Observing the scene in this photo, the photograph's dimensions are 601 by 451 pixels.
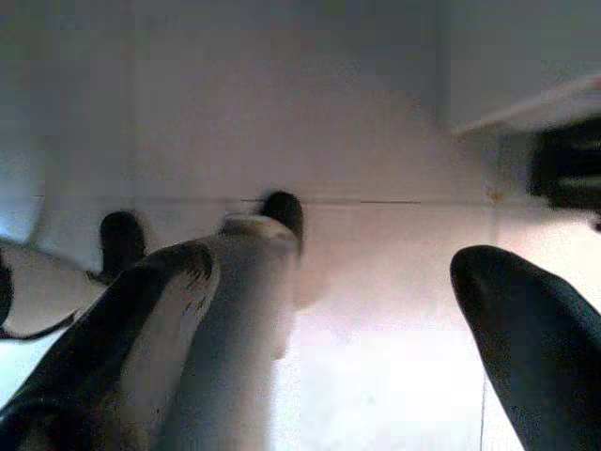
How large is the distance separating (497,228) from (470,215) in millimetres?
48

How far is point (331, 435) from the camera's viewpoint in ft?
2.063

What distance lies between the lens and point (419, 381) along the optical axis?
62.1 cm

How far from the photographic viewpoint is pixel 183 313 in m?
0.080

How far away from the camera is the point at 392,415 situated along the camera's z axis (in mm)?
625

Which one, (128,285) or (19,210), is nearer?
(128,285)

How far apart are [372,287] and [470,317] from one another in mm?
525

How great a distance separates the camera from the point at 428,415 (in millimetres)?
623

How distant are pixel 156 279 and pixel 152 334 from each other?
11 mm

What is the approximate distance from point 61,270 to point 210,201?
0.838ft

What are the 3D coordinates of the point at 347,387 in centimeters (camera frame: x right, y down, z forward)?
(7.7, 27.3, 62.2)

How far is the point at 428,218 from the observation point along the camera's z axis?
59.6 centimetres

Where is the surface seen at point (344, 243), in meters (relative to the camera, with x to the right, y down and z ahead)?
(0.068, 0.036, 0.598)

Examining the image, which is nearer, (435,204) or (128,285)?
(128,285)

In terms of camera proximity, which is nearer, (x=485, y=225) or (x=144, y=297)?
(x=144, y=297)

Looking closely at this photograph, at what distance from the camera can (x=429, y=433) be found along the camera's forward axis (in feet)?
2.039

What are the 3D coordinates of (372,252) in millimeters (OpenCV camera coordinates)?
(113, 49, 600)

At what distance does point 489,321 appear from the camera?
0.272ft

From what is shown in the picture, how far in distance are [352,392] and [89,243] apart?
0.490 metres

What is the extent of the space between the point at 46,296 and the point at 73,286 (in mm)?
33

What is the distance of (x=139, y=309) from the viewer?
0.216ft
